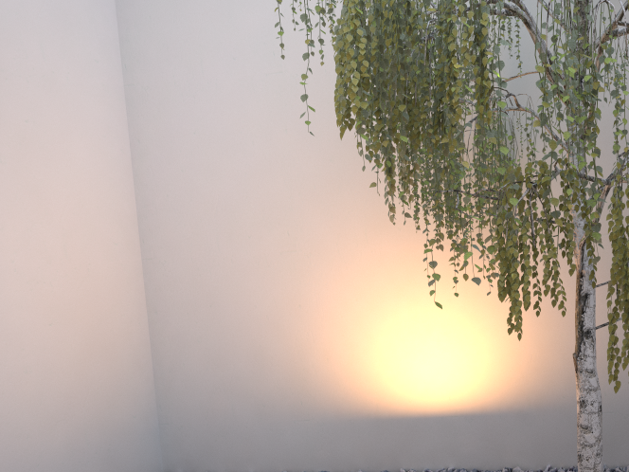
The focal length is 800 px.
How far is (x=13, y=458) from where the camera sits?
3761 millimetres

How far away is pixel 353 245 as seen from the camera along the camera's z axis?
416 centimetres

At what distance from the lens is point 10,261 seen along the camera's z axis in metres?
3.87

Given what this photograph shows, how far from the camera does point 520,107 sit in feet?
10.3

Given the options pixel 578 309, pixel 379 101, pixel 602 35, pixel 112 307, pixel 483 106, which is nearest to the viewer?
pixel 483 106

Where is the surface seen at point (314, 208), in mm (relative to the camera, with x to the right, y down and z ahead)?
(3, -137, 4236)

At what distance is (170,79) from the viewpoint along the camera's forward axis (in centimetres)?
453

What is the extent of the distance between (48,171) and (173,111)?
70 cm

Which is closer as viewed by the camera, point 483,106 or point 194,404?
point 483,106

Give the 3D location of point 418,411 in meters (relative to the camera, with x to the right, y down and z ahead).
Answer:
(0.51, 0.88, 4.03)

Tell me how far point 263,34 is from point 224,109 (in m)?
0.41

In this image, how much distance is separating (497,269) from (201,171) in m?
1.61

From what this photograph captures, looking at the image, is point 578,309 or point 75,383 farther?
point 75,383

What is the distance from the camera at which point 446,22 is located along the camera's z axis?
2477 millimetres

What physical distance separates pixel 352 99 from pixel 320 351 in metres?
2.10

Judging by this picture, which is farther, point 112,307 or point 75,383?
point 112,307

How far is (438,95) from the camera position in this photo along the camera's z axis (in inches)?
96.7

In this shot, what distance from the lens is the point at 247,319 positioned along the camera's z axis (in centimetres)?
440

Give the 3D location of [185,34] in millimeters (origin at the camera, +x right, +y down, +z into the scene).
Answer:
(-613, -980, 4495)

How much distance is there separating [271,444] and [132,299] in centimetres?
102

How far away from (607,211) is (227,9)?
214 centimetres

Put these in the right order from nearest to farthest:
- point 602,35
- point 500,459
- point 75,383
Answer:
point 602,35
point 500,459
point 75,383

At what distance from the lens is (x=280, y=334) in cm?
433
